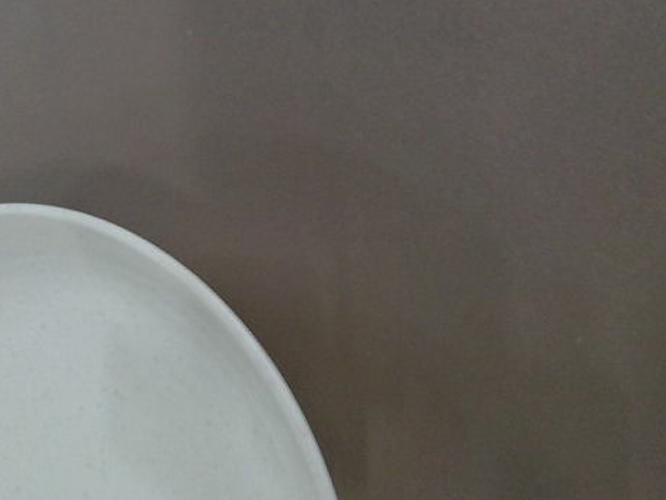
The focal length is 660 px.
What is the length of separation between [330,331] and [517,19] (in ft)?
0.309

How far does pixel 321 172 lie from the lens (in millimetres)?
184

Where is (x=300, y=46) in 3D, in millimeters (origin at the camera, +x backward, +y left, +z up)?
(-184, 9, 57)

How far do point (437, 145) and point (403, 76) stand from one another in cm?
2.1

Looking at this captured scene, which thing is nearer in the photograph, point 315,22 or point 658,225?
point 658,225

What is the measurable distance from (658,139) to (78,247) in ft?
0.490

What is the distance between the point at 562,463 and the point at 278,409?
0.072 metres

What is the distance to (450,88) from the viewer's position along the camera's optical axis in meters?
0.173

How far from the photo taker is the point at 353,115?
181 millimetres

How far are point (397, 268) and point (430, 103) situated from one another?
0.044 metres

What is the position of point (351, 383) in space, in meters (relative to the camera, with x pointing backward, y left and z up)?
(-0.184, -0.005, -0.037)

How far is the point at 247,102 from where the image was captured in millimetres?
190

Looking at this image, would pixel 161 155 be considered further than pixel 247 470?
Yes

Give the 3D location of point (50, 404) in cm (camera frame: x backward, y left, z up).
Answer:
(-18.9, 8.3, -4.5)

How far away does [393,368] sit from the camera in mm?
180

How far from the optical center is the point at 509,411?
172 millimetres

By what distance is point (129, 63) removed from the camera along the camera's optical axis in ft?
0.662

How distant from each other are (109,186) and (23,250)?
1.41 inches

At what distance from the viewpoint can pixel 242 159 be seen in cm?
19.1

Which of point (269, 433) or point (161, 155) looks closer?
point (269, 433)

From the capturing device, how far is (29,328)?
0.189m
